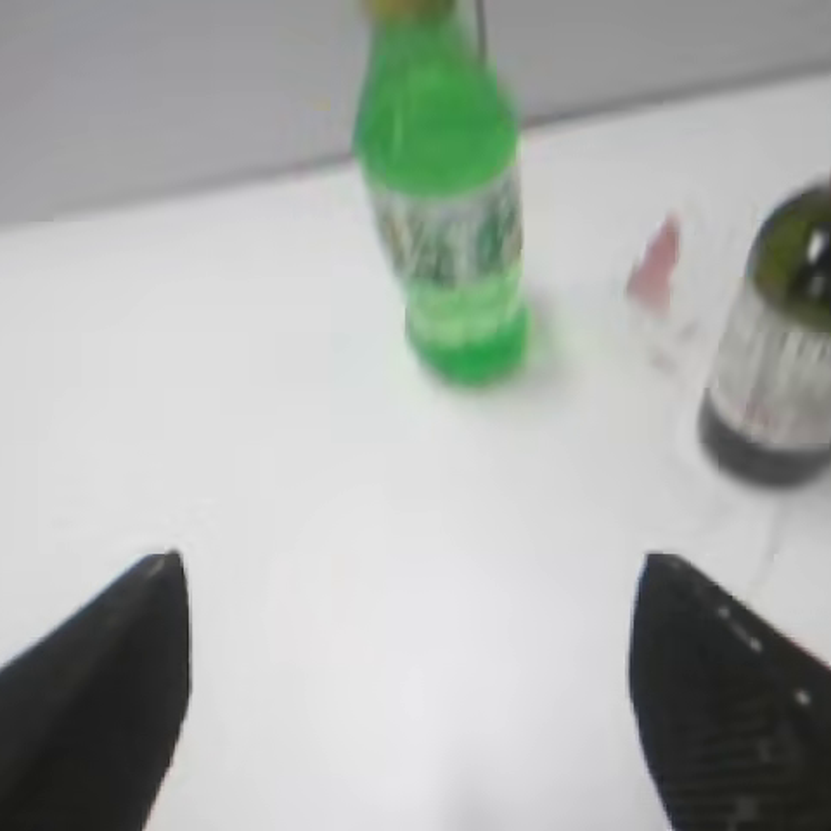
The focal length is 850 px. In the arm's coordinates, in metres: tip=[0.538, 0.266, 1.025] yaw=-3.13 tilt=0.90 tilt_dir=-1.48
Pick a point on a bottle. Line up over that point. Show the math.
Bottle: at (438, 122)
Spot straight below the gripper: (457, 800)
Gap right in the image ≈ 0.004 m
Gap up in the image ≈ 0.209 m
Image right, in the arm's axes = (cos(yaw), sin(yaw)) = (cos(-3.13), sin(-3.13)) = (-1.000, -0.012)
Image up, in the arm's axes = (-sin(yaw), cos(yaw)) = (0.012, -1.000)
Move = gap right * image right + gap up * image up = 0.004 * (-1.000, -0.012) + 0.209 * (0.012, -1.000) = (-0.001, -0.209) m
Target = tip + move = (0.538, 0.266) + (-0.001, -0.209) = (0.537, 0.057) m
Distance to move = sqrt((-0.001)^2 + (-0.209)^2) = 0.209 m
Already lined up (within 0.02 m)? 0.209 >= 0.02, so no
